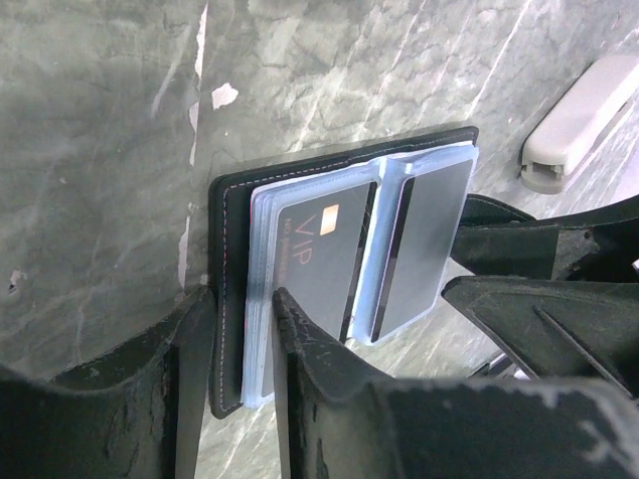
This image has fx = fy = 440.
Could you tell me how far to the left or right the card holder @ column 231, row 189 is from the fingers? In millimetres, please. A rough figure will do.

2 millimeters to the left

Tell me the distance from the viewpoint to the card holder @ column 231, row 189. In millimetres, please. A rough figure will do.

134 millimeters

